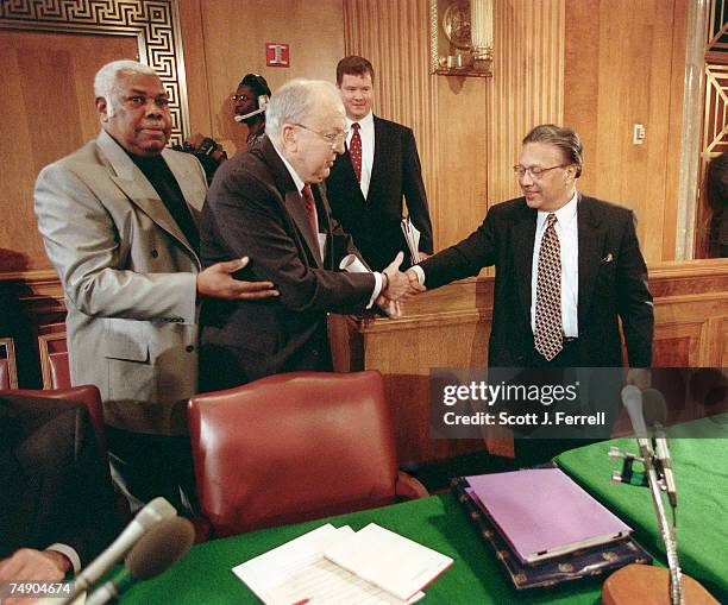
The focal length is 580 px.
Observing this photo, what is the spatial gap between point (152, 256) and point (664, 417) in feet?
4.99

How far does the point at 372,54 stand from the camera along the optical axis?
376 cm

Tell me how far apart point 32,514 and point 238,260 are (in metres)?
0.83

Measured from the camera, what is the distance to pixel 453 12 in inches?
152

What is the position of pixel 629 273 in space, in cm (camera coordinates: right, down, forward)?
(93, -10, 204)

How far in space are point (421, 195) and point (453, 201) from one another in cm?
111

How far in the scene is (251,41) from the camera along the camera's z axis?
362 centimetres

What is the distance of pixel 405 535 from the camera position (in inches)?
41.8

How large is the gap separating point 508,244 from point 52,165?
155cm

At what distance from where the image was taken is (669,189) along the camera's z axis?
4.80 m

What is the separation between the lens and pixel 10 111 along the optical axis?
130 inches

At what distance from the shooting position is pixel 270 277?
1719 millimetres

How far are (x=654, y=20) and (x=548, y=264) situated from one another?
357 centimetres

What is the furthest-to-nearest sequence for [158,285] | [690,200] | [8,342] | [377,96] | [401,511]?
[690,200], [377,96], [8,342], [158,285], [401,511]

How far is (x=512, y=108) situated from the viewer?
411cm

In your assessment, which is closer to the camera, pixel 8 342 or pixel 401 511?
pixel 401 511

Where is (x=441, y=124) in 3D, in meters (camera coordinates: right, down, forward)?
(0.53, -1.22, 3.97)

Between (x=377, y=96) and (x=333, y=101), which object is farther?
(x=377, y=96)

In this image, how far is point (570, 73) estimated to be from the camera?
436 cm

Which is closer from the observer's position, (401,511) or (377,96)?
(401,511)

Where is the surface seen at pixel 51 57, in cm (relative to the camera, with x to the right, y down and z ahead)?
(-178, -140, 332)

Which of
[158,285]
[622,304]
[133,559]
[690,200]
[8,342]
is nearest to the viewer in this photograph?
[133,559]

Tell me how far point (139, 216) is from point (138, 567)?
1443mm
